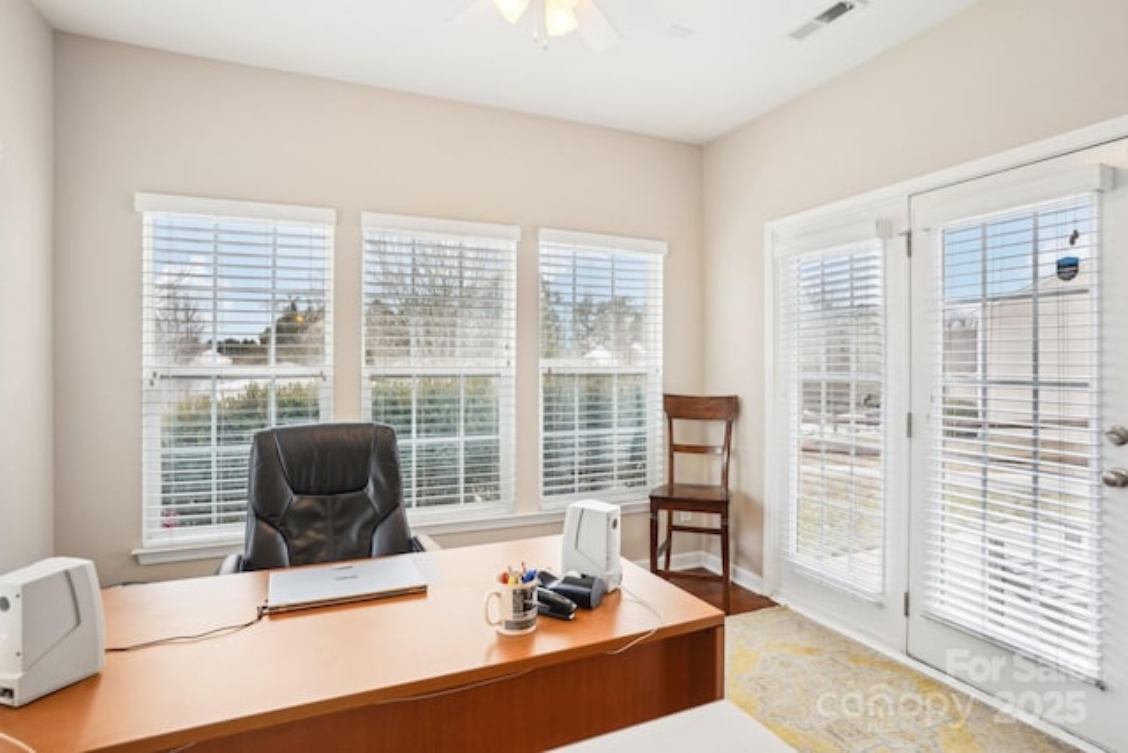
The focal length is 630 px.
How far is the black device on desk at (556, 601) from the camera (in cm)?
159.6
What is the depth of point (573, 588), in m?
1.68
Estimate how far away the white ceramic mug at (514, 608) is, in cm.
150.6
